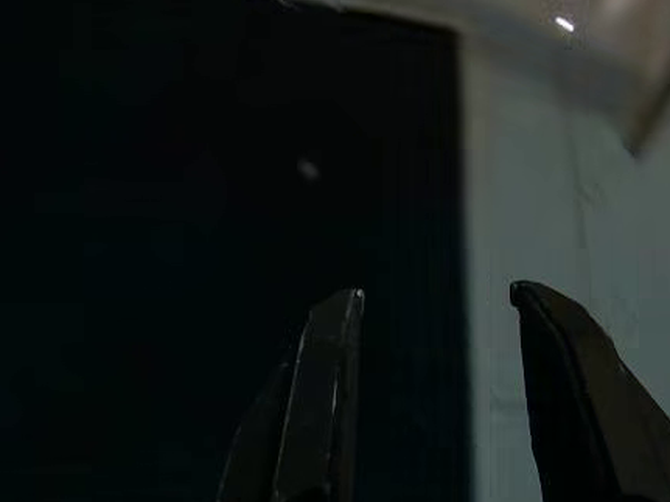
1. Does the spot at 437,195 fall at a range of less than 200 cm from the camera?
yes
2. Between the spot at 558,361 and the spot at 279,5, what's closest to the camera?
the spot at 558,361
3. Which has the larger distance to the camera, the spot at 241,473 or the spot at 638,277?
the spot at 638,277
4. Estimate the distance from the camera to the spot at 540,246. Report lengths in centimetres.
around 89.2 cm
5. Estimate depth: the spot at 572,128. Report lengths in centimetres.
around 100.6 cm
